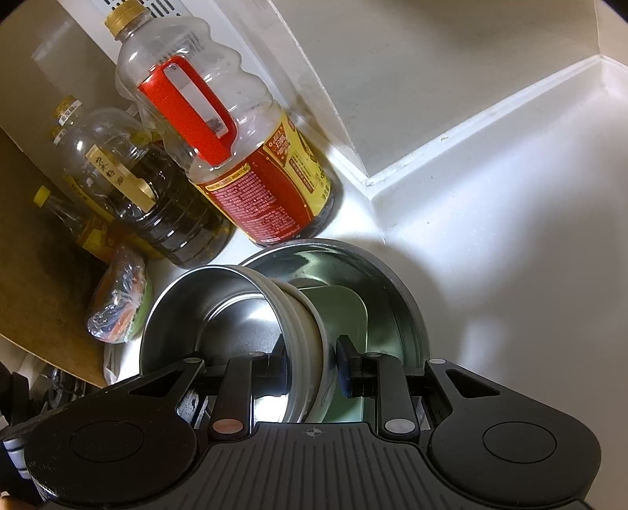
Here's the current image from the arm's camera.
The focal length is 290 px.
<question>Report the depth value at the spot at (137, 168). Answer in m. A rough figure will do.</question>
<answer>0.27m</answer>
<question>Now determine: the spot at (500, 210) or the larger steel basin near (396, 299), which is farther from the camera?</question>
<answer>The spot at (500, 210)</answer>
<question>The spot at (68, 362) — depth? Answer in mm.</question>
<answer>303mm</answer>
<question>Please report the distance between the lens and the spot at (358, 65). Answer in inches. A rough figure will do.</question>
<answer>6in</answer>
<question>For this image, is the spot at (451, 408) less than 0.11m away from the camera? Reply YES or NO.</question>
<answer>YES</answer>
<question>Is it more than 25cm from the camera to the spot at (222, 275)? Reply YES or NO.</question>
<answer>NO</answer>
